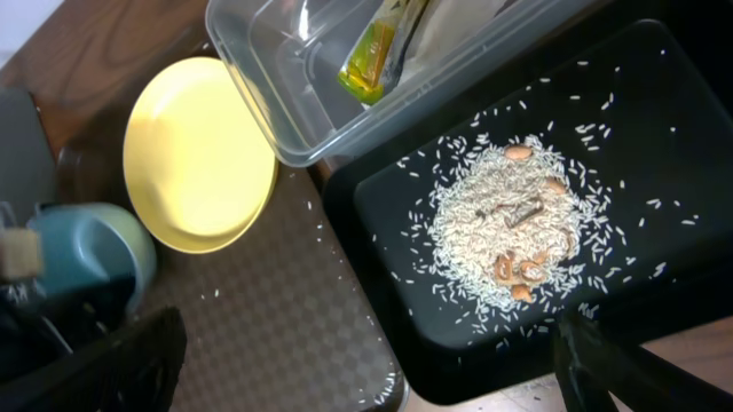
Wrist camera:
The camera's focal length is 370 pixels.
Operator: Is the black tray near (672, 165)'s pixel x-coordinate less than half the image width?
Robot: no
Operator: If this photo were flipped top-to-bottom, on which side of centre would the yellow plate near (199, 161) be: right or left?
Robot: left
